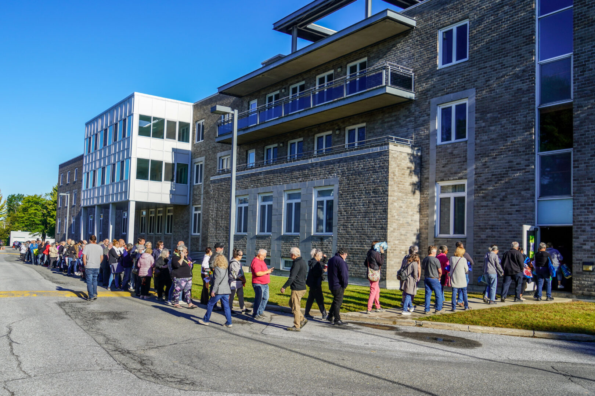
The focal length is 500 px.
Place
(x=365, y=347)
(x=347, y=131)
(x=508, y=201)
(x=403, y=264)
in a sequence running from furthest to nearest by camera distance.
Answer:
(x=347, y=131) > (x=508, y=201) > (x=403, y=264) > (x=365, y=347)

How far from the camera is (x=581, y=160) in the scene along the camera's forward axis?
1525 centimetres

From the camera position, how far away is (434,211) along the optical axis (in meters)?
19.5

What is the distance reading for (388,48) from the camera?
22188 mm

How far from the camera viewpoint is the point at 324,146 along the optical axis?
82.6 feet

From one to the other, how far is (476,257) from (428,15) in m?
10.0

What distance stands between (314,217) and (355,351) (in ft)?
45.8

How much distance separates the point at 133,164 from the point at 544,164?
26.5 metres

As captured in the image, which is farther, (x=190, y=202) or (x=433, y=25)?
(x=190, y=202)

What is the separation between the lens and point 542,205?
16.2m

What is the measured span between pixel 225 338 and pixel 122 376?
125 inches

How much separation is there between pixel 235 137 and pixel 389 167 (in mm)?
6071

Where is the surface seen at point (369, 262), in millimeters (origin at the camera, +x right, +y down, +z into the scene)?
(1858, 1660, 12820)

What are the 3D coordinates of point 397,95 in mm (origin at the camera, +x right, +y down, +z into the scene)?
(4039, -4158, 20094)

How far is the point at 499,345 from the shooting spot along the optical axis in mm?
9438

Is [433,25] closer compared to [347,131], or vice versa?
[433,25]

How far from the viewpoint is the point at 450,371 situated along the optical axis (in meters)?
7.15

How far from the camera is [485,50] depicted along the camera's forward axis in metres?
18.1

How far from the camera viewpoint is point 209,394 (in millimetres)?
5754

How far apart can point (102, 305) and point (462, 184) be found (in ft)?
42.9

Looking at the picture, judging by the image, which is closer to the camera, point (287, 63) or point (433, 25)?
point (433, 25)

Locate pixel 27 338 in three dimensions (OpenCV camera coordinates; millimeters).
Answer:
(-4807, 2513, 8859)

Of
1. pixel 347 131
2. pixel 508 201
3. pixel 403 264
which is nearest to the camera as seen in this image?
pixel 403 264
